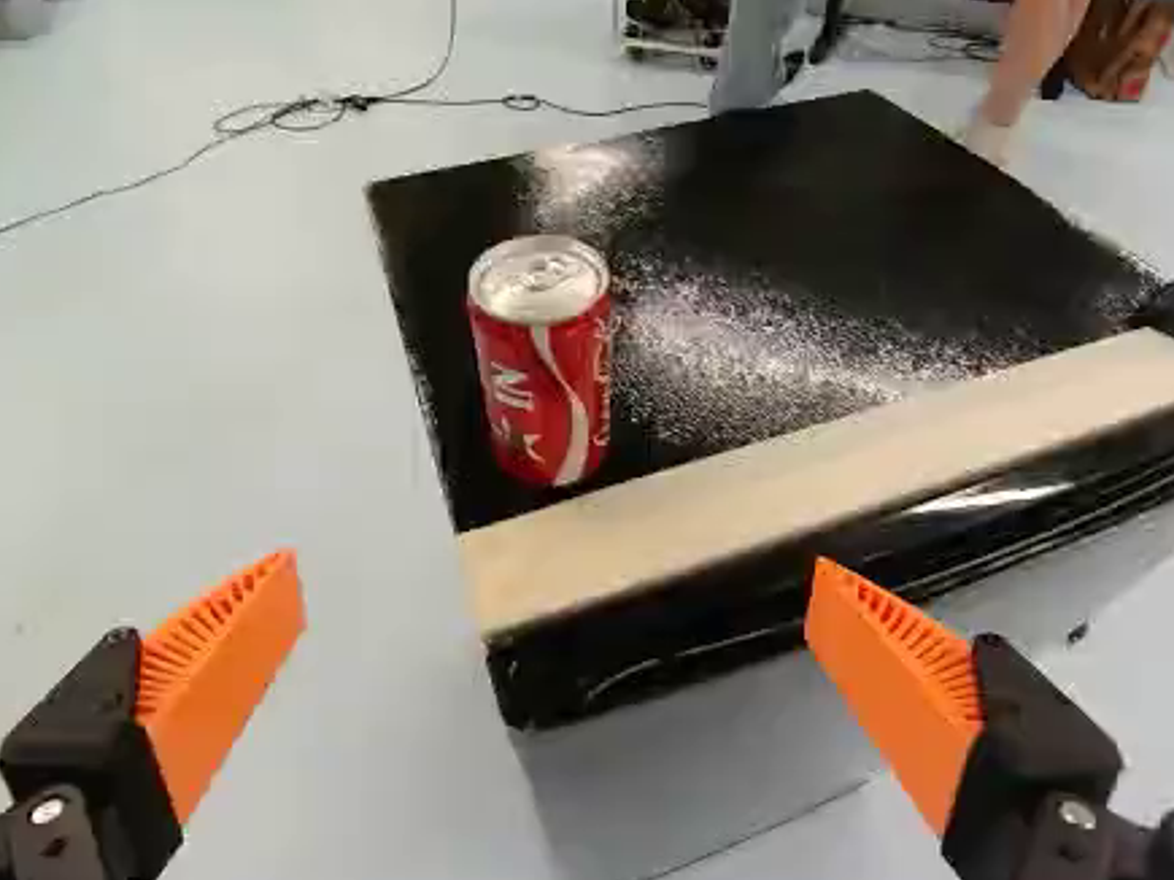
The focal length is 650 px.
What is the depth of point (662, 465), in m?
0.320
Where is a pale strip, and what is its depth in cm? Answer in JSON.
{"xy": [859, 481], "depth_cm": 30.8}
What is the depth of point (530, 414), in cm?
28.5
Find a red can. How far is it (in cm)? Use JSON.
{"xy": [541, 363], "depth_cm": 26.6}
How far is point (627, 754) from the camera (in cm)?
33.2
